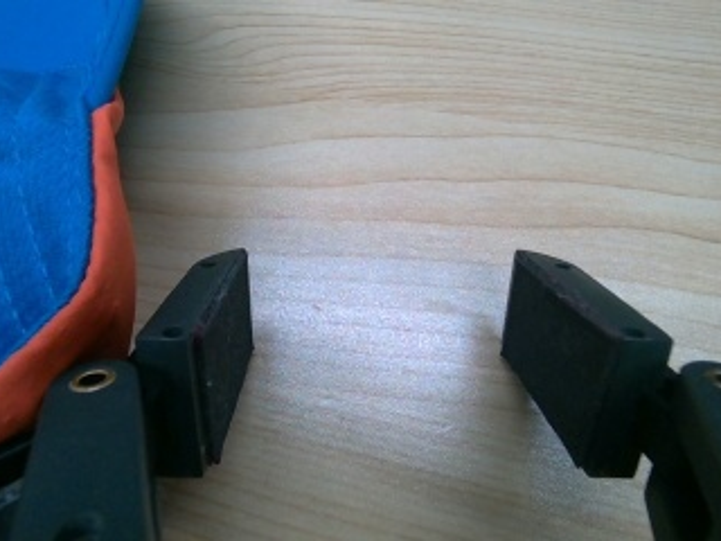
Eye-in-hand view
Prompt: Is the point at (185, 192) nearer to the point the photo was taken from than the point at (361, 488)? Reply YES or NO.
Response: NO

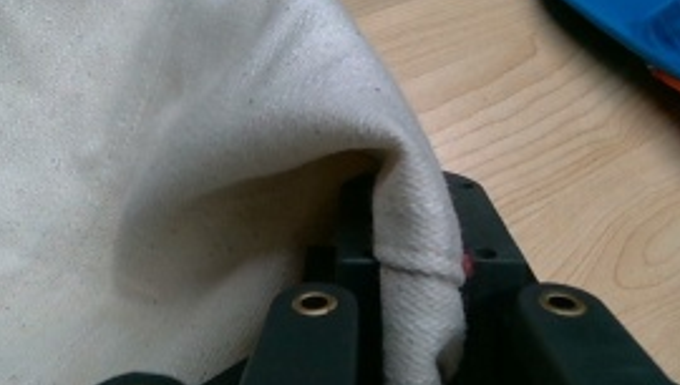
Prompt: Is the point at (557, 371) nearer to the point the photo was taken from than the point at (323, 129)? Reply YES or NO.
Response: YES

